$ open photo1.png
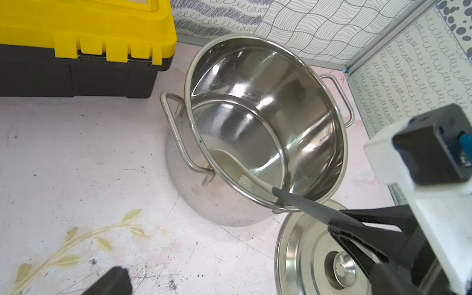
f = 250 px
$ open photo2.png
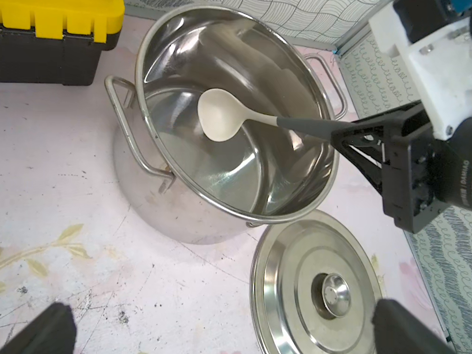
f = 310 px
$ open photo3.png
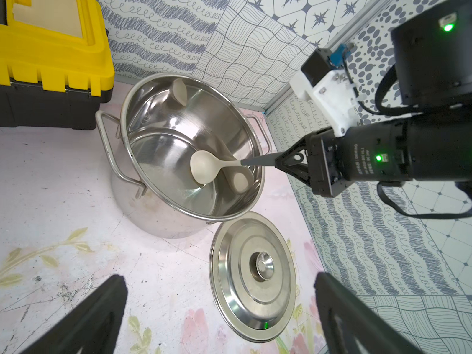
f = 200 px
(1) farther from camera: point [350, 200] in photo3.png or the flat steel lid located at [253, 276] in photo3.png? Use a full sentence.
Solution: Of point [350, 200] in photo3.png and the flat steel lid located at [253, 276] in photo3.png, the more distant from the viewpoint is point [350, 200] in photo3.png.
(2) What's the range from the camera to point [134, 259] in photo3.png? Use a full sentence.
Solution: The distance from the camera to point [134, 259] in photo3.png is 345 mm.
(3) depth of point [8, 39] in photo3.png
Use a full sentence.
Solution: The range from the camera to point [8, 39] in photo3.png is 200 mm.
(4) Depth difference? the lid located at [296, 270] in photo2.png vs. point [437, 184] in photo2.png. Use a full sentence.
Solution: From the viewpoint, the lid located at [296, 270] in photo2.png is farther than point [437, 184] in photo2.png by approximately 289 mm.
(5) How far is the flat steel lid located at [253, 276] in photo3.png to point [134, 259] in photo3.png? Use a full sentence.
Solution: Point [134, 259] in photo3.png lies at a distance from the flat steel lid located at [253, 276] in photo3.png of about 265 mm.
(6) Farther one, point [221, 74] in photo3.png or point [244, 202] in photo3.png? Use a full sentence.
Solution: Between point [221, 74] in photo3.png and point [244, 202] in photo3.png, the more distant from the lens is point [221, 74] in photo3.png.
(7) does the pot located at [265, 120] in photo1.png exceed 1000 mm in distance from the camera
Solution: no
